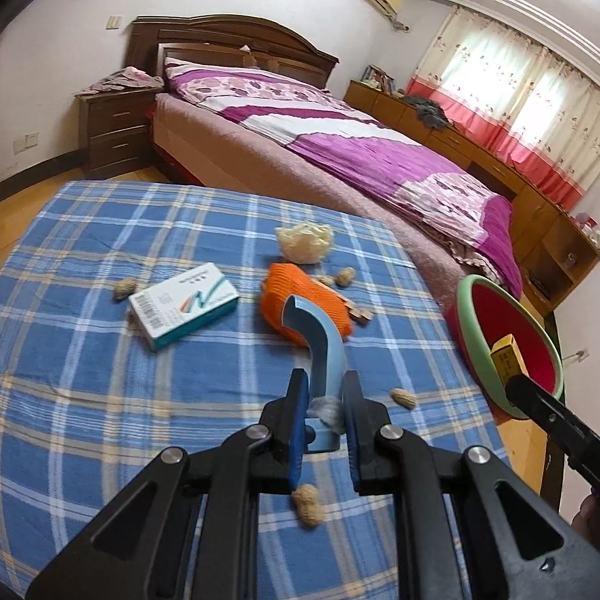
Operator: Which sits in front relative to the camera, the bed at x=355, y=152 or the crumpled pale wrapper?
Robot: crumpled pale wrapper
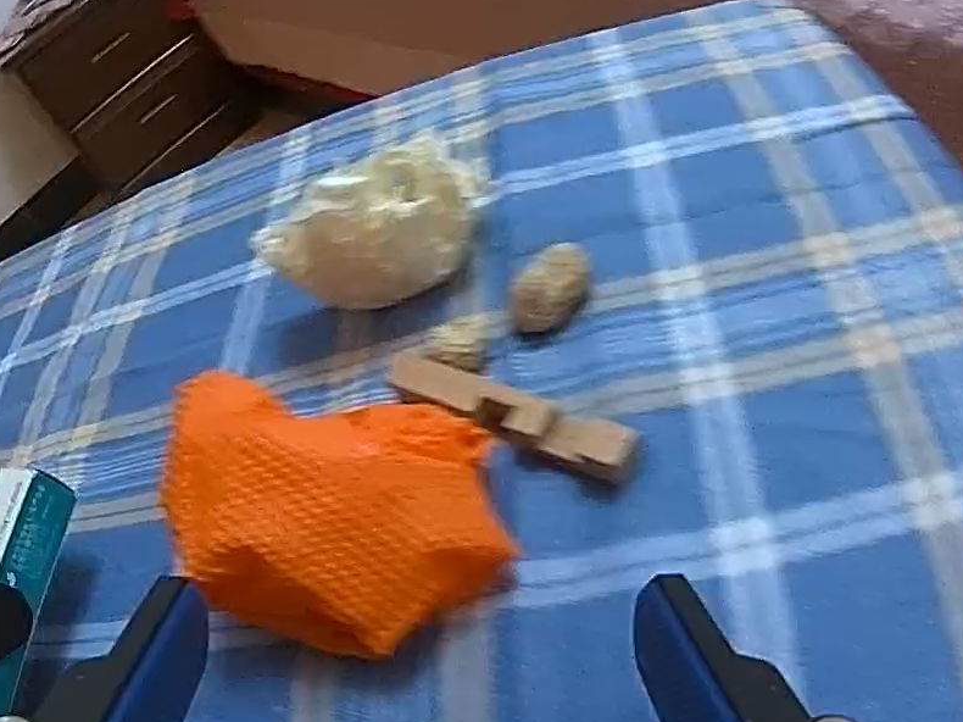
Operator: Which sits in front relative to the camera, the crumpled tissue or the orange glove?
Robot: orange glove
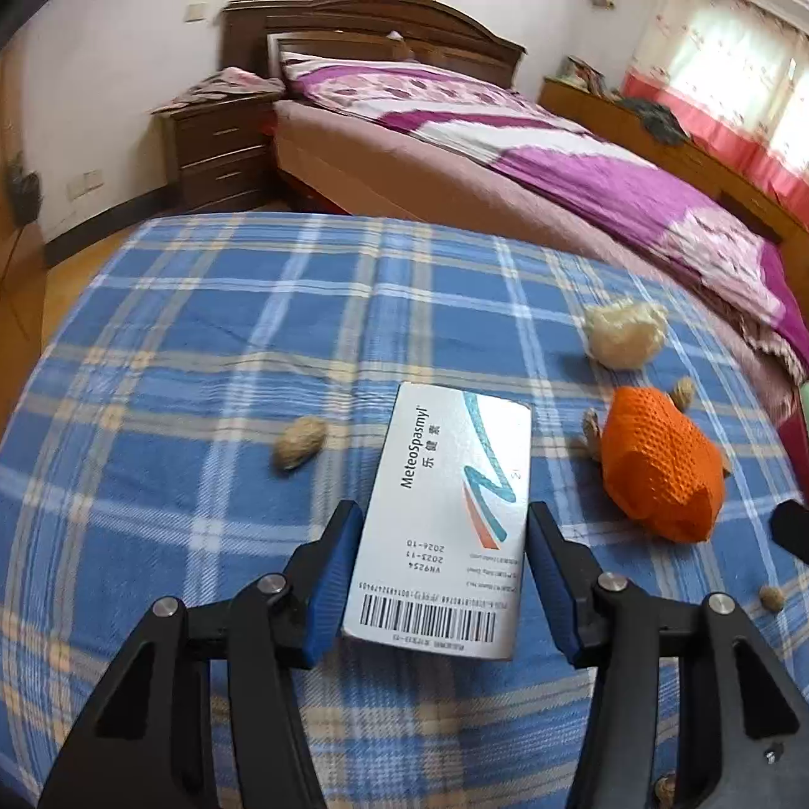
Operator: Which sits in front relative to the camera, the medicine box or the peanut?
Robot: medicine box
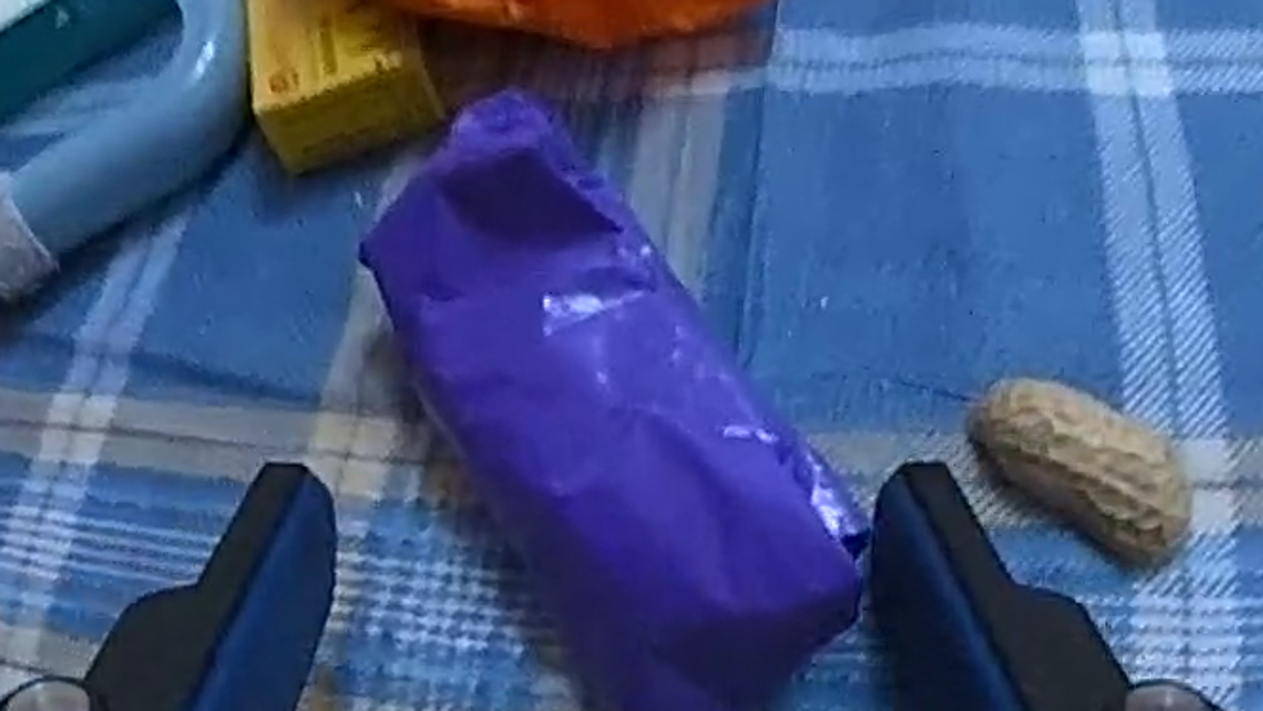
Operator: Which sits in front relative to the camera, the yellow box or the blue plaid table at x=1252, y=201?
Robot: blue plaid table
